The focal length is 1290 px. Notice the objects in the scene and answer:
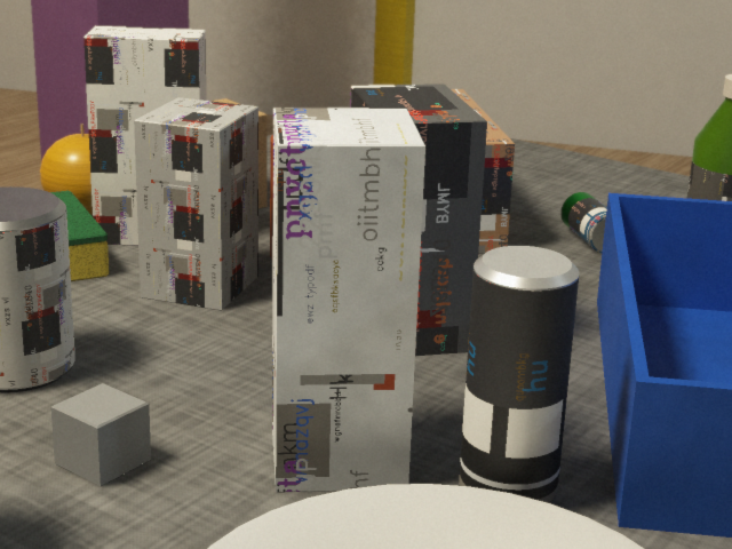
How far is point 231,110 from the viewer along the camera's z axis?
2.982 ft

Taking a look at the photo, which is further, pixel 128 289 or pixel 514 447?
pixel 128 289

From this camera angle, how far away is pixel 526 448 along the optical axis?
2.153 ft

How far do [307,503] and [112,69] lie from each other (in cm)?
45.8

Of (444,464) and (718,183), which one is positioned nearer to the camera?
(444,464)

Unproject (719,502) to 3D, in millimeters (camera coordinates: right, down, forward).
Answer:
(181, 116, 654)

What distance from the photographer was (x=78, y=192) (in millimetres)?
1051

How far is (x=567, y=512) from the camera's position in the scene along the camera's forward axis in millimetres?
636

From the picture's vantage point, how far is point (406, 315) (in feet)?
2.15

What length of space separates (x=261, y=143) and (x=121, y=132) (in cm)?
14.4

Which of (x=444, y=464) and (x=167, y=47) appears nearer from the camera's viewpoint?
(x=444, y=464)

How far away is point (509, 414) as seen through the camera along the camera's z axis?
649mm

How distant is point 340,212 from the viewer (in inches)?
24.88

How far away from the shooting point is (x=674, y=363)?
0.85 metres

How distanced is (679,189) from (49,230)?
659mm

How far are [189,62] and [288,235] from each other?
0.38m

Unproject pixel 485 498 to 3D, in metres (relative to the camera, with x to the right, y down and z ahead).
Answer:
(0.060, 0.113, 0.649)
